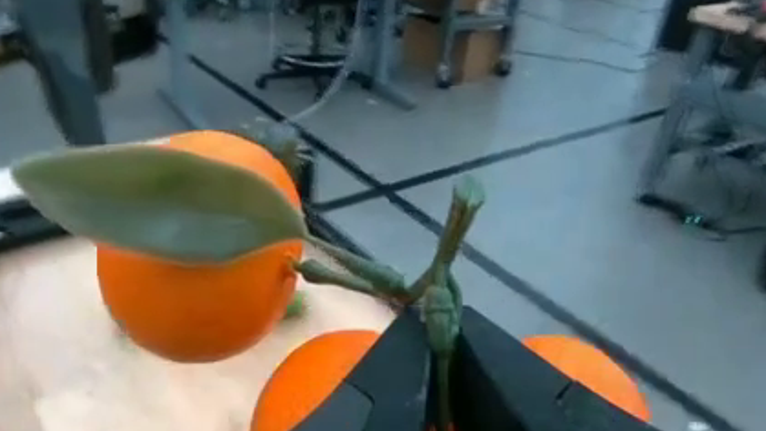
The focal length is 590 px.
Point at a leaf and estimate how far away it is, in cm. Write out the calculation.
Location: (152, 199)
Edge pixels: (147, 252), (171, 151)
Span in the image = sqrt((171 - 147)^2 + (252 - 151)^2) = 104 px
True span: about 1.6 cm
Depth = focal length * true span / span in the image = 590 * 1.6 / 104 = 9.1 cm
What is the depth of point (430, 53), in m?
3.610
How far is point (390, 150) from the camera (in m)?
2.795
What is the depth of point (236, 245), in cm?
9.7
